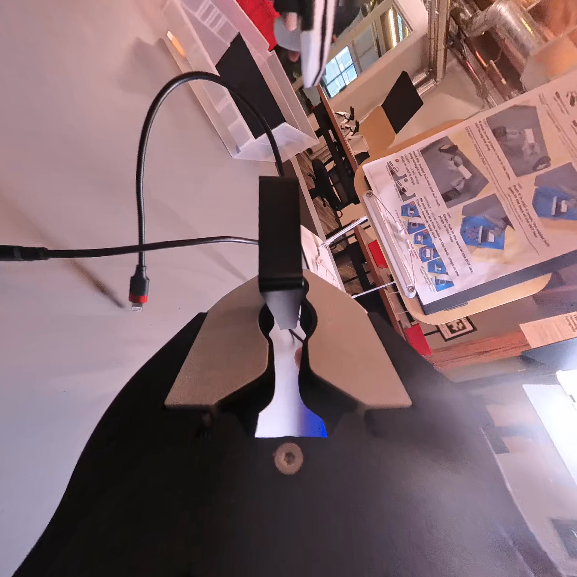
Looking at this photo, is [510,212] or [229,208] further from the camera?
[510,212]

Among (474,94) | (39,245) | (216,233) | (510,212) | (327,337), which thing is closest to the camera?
(327,337)

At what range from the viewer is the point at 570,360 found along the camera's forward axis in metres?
0.446

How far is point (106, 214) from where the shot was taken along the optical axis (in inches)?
7.17

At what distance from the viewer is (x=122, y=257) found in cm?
18.0

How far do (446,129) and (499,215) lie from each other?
0.182m

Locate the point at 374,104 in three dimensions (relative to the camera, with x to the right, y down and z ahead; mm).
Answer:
(1673, -3583, 4704)

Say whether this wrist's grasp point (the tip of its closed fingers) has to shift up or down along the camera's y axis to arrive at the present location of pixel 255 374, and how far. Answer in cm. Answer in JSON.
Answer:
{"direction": "down", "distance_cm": 3.4}

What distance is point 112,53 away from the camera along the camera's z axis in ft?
0.833

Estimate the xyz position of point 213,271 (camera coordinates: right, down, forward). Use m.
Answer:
(-0.079, -0.018, 0.257)

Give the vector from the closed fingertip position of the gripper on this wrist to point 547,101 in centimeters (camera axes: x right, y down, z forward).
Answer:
(44.7, -31.4, 27.2)

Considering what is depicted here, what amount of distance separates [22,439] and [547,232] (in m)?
0.643

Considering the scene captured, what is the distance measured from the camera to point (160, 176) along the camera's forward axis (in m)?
0.244

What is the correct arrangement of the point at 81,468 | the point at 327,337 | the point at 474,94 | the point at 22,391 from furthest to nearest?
the point at 474,94
the point at 22,391
the point at 327,337
the point at 81,468

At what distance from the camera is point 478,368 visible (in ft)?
7.253

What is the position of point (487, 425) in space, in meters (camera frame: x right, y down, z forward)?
(0.467, 0.321, 0.567)

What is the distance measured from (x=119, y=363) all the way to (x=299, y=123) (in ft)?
2.070

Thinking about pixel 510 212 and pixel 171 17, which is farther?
pixel 510 212

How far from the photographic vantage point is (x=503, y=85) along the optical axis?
10.410 feet

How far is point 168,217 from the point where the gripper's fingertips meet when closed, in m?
0.157

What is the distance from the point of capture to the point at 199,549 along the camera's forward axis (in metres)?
0.039

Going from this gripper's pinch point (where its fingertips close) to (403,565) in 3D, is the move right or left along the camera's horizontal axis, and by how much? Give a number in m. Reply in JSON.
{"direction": "right", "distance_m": 0.018}

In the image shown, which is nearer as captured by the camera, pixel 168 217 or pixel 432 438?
pixel 432 438

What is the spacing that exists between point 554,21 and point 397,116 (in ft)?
10.087

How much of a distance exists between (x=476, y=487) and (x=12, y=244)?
215 mm

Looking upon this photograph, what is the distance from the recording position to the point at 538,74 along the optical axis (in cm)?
239.1
